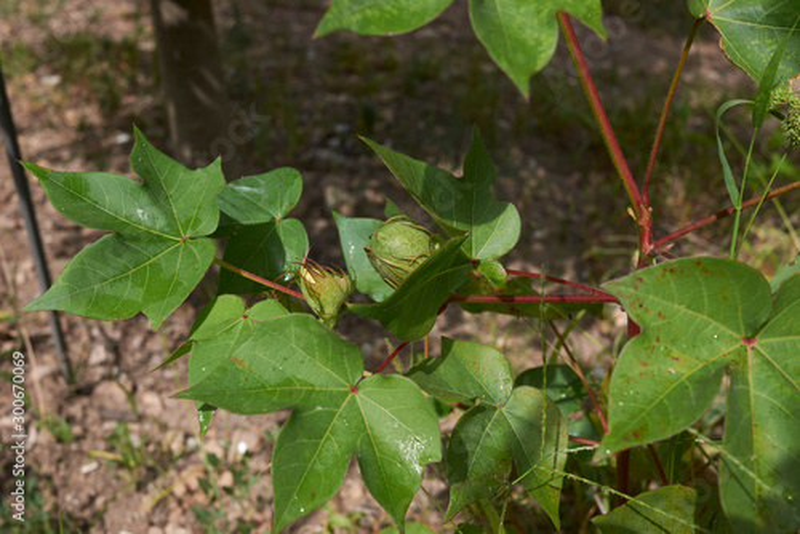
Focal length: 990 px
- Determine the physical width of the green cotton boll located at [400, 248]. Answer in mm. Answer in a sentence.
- The estimated width of the green cotton boll located at [400, 248] is 33 mm.
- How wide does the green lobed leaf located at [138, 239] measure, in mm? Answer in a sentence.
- The physical width of the green lobed leaf located at [138, 239] comes out to 111 mm.
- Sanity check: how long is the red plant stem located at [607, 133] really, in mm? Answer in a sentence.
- A ruler laid along the red plant stem located at [607, 133] would read about 130 mm.
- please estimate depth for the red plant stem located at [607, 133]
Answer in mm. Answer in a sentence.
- From where the picture was taken, the red plant stem located at [607, 133] is about 500 mm away.
